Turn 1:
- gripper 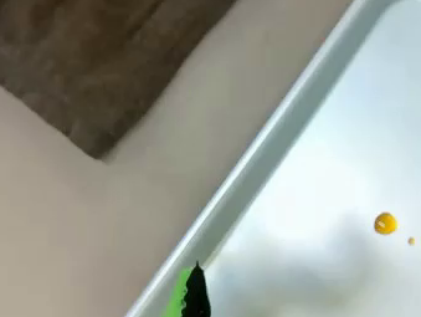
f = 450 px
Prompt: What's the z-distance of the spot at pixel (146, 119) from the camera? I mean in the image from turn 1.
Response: Approx. 25.4 centimeters.

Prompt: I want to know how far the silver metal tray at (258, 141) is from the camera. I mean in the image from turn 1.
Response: Approx. 22.2 centimeters.

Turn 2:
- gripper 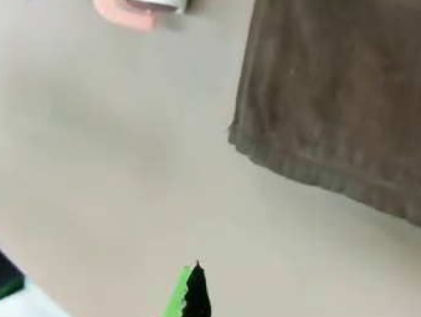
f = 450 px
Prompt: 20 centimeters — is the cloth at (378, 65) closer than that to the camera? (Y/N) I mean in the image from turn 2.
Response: N.

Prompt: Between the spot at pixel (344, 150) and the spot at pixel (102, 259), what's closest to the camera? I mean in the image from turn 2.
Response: The spot at pixel (344, 150).

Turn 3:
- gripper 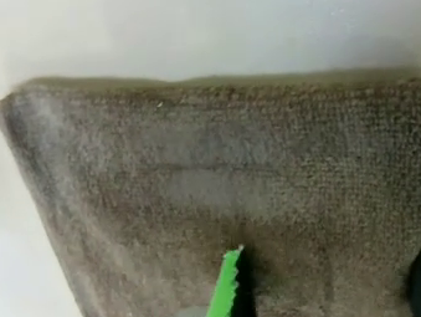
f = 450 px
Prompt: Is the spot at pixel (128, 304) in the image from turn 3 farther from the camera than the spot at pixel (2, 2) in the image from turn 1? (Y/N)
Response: N.

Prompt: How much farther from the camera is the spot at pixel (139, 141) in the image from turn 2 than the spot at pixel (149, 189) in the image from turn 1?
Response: 12.8 centimeters.

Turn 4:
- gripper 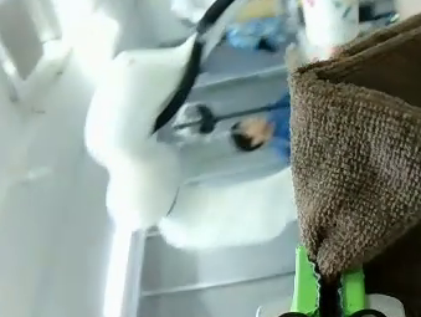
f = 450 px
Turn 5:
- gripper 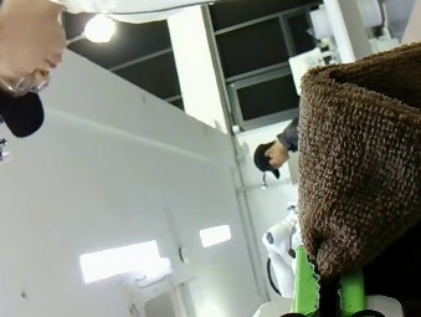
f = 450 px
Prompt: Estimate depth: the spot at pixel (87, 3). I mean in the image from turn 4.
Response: Approx. 363.1 centimeters.

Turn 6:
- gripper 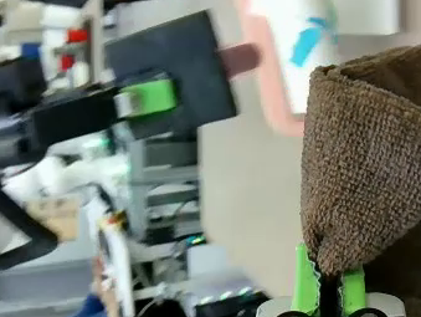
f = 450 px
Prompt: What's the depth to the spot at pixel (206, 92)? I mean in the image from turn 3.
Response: Approx. 13.5 centimeters.

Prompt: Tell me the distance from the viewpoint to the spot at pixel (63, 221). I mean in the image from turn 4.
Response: Approx. 273.7 centimeters.

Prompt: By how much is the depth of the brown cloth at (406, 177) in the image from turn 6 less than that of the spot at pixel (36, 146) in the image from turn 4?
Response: 251.9 centimeters.

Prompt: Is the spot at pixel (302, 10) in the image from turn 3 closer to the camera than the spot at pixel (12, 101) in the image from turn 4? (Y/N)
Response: Y.

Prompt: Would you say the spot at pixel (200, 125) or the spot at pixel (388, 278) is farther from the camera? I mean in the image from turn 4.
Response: The spot at pixel (200, 125).

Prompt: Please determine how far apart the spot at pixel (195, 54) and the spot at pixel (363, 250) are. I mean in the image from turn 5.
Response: Approx. 565.2 centimeters.

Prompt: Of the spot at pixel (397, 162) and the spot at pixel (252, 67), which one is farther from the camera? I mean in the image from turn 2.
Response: The spot at pixel (252, 67).

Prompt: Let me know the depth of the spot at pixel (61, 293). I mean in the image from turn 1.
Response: Approx. 24.7 centimeters.

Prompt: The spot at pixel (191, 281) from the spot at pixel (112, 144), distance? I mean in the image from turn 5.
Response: Approx. 141.7 centimeters.

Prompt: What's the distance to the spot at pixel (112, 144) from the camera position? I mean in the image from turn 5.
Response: Approx. 325.8 centimeters.

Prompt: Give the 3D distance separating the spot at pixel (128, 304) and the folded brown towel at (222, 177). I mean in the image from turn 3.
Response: Approx. 8.1 centimeters.

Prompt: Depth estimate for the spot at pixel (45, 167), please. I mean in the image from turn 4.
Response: Approx. 266.1 centimeters.

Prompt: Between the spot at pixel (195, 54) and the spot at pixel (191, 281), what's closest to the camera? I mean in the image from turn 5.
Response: The spot at pixel (191, 281).

